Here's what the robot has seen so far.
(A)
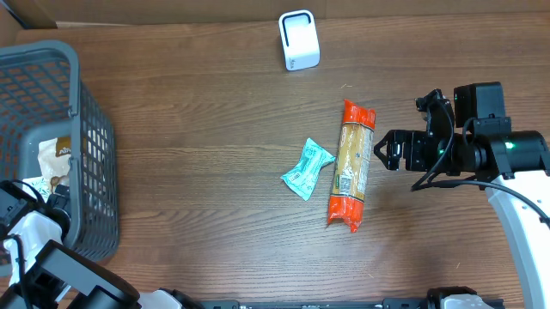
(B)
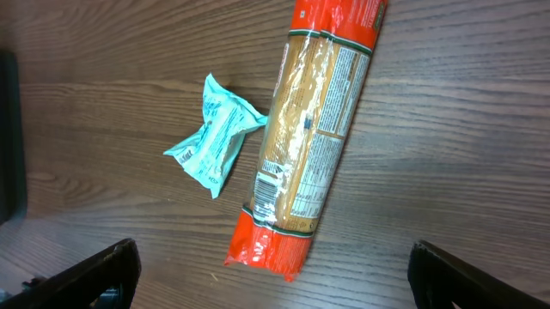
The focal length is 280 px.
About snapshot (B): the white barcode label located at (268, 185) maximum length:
4.5 cm
